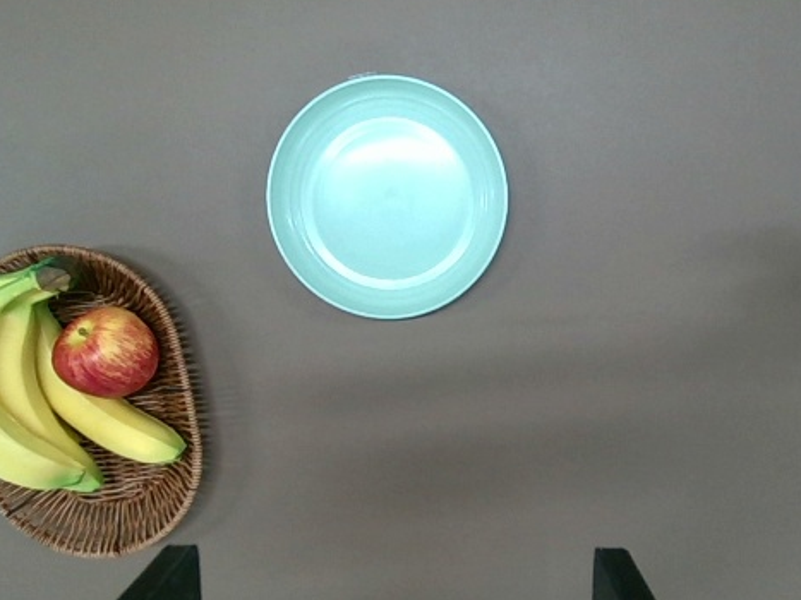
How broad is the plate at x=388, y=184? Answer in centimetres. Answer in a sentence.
Width-wise, the plate at x=388, y=184 comes in at 19.9 cm.
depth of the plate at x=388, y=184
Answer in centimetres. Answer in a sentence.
From where the picture was taken, the plate at x=388, y=184 is about 56.1 cm away.
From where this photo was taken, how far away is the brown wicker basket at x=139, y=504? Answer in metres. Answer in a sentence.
From where the picture was taken, the brown wicker basket at x=139, y=504 is about 0.602 m away.
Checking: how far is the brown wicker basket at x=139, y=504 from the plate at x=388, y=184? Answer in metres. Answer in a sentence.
The straight-line distance between the brown wicker basket at x=139, y=504 and the plate at x=388, y=184 is 0.367 m.
